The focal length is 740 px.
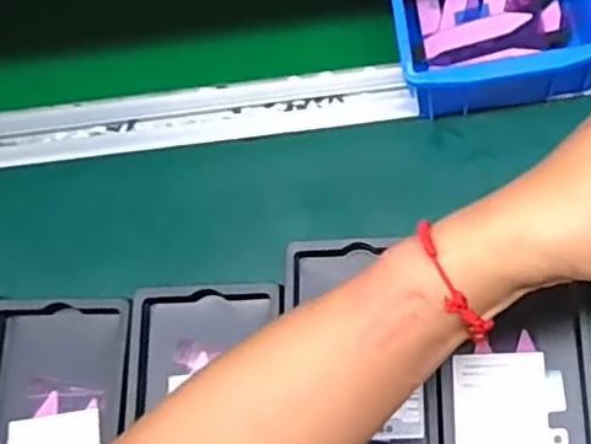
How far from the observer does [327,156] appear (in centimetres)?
51.5

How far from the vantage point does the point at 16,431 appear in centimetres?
48.1

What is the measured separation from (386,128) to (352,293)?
0.218 metres

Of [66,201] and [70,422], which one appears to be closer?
[70,422]

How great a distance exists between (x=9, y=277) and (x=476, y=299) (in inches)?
14.25

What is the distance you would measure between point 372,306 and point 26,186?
324 millimetres

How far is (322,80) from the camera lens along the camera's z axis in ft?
1.735

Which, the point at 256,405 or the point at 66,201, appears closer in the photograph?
the point at 256,405

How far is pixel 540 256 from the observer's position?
278mm

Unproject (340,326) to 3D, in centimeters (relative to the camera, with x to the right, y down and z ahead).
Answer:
(2.1, 4.4, 30.9)

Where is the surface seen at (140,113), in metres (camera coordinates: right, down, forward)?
(-0.102, -0.074, 0.551)

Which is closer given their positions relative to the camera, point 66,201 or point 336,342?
point 336,342

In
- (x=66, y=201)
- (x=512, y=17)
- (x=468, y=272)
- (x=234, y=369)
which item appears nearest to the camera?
(x=468, y=272)

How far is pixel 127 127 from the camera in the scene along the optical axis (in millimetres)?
550

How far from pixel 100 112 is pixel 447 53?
247 mm

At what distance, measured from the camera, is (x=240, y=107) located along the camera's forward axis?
1.760 feet

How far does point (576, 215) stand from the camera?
0.898 feet

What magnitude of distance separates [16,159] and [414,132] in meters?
0.277

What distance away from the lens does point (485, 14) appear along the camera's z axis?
490mm

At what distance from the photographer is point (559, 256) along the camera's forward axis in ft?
0.911

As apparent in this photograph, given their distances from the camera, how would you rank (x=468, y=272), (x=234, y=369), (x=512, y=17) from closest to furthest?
(x=468, y=272)
(x=234, y=369)
(x=512, y=17)

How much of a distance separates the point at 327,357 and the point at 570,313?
0.663ft

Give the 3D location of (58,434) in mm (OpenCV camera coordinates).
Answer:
(-141, 132, 484)
